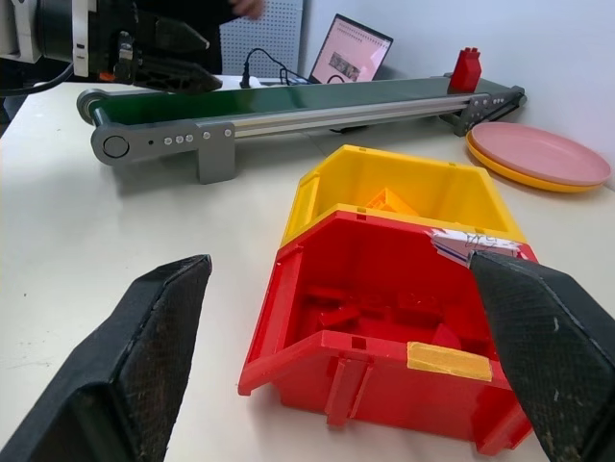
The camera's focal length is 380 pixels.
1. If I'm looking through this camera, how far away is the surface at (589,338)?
6.2 cm
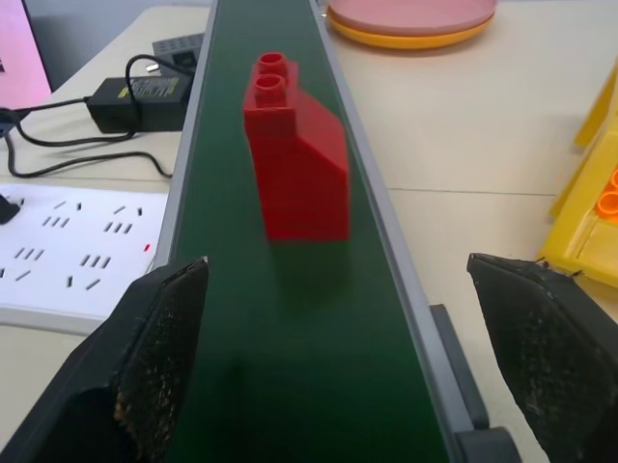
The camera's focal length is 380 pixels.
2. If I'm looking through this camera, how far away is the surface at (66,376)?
5.7 cm
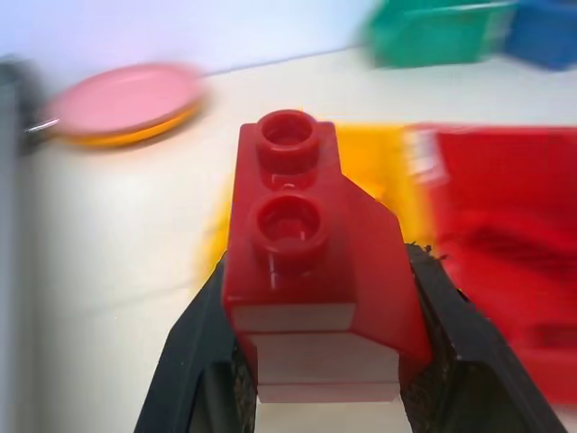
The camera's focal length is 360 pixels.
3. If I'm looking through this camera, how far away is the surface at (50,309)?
27.0 cm
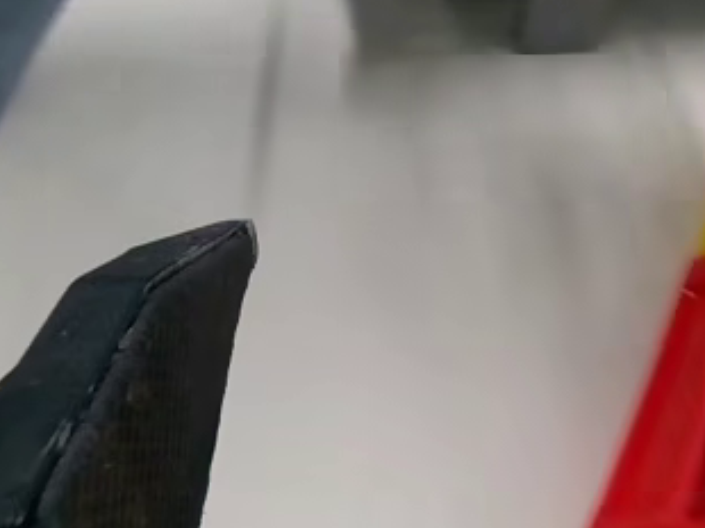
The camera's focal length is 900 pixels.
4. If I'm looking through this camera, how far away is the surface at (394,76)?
41.0 cm
